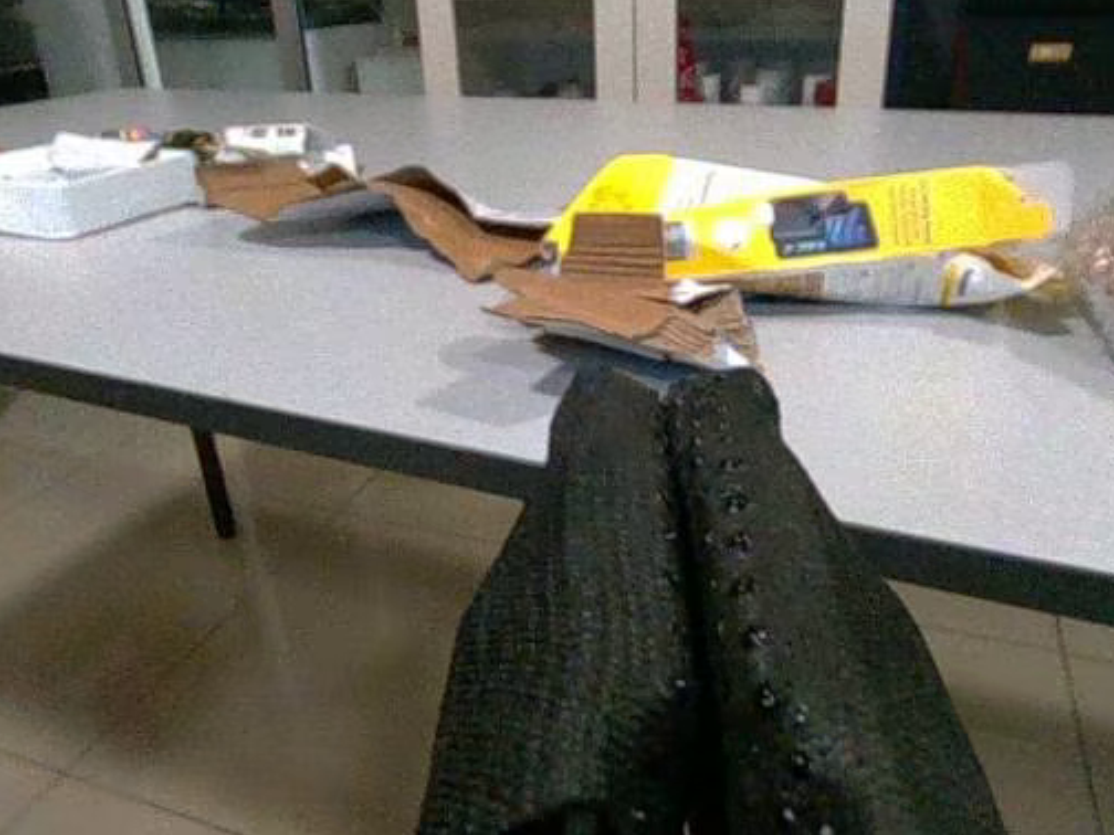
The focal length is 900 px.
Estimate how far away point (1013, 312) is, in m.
0.386
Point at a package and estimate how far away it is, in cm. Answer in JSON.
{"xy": [913, 235], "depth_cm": 36.7}
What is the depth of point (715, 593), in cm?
6.5
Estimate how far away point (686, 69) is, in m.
1.347
